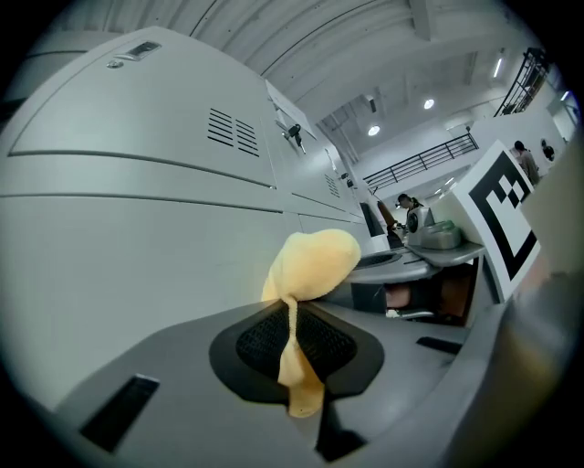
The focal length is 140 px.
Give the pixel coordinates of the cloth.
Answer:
(311, 263)

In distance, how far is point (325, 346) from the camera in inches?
2.73

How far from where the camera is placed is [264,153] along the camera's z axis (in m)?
0.17

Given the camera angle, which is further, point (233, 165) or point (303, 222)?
point (303, 222)

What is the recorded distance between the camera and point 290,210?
0.18 meters

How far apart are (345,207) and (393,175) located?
7.02m

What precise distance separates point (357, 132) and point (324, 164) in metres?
6.23

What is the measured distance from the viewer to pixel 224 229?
0.10 metres

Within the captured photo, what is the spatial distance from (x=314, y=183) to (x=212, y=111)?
21.2cm

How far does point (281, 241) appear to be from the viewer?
14.6 cm

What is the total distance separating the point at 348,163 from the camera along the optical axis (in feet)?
18.43

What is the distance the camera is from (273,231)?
0.464ft

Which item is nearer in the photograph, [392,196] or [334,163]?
[334,163]

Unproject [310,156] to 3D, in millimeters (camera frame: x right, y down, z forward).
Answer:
(47, -183, 316)

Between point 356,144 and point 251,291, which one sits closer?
point 251,291

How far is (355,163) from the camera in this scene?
237.53 inches

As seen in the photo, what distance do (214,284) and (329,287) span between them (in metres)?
0.08

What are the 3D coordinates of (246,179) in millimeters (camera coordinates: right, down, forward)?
(-47, -53, 136)
